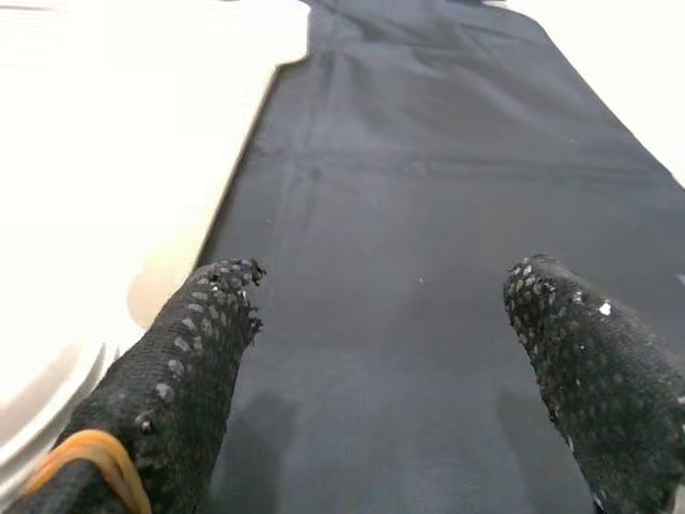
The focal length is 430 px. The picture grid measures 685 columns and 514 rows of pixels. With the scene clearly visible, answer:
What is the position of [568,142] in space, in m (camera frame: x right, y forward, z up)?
(0.170, 0.324, 0.082)

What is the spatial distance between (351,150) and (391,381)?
175 millimetres

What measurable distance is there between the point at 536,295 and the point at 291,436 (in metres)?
0.11

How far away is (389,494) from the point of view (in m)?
0.15

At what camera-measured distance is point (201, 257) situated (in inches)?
8.69

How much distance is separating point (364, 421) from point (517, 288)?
102mm

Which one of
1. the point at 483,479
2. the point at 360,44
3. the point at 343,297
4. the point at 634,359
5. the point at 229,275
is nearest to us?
the point at 634,359

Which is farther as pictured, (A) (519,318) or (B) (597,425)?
(A) (519,318)

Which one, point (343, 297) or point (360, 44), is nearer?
point (343, 297)

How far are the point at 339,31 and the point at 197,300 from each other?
16.47 inches

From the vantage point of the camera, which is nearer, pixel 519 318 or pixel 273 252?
pixel 519 318

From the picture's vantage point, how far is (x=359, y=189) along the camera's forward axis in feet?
0.91

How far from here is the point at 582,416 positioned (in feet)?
0.24

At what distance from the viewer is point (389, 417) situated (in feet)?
0.57

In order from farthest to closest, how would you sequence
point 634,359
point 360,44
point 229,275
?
point 360,44 → point 229,275 → point 634,359

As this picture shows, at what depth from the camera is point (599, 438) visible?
6.9 cm

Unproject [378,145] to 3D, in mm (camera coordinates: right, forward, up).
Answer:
(26, 313, 77)

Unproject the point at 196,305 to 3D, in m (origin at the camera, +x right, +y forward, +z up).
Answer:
(-0.025, 0.076, -0.009)

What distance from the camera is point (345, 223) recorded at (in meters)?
0.26

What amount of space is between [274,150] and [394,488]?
0.22 metres

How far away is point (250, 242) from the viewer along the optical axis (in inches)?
9.35

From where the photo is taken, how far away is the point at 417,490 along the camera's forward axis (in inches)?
6.08

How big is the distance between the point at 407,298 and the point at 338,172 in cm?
10.7
